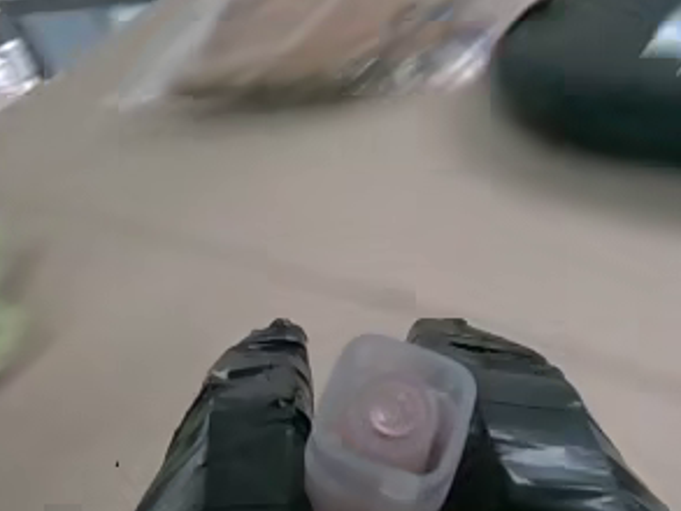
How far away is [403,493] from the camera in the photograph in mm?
68

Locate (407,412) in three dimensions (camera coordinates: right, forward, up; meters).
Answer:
(0.005, 0.071, -0.012)

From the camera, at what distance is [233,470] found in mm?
68

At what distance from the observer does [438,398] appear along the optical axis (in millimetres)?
72

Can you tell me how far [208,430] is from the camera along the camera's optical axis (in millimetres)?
72

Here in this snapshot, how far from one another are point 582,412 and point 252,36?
1.845ft

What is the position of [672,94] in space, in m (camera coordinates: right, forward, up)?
(0.137, 0.394, 0.067)

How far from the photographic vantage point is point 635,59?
42.6 centimetres

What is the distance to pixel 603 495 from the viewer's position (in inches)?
2.58

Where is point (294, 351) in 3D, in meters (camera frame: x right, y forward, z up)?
(-0.004, 0.086, -0.009)

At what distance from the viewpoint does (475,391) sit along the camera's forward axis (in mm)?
72

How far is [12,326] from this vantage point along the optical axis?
1.568ft

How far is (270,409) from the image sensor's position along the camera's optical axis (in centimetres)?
7.4
